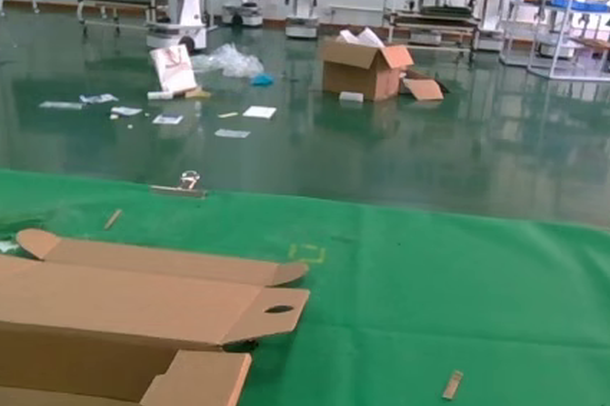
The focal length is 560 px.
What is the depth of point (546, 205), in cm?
273.8
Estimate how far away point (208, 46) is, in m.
5.49
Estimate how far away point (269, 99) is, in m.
4.05
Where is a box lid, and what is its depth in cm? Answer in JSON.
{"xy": [49, 247], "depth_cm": 58.6}
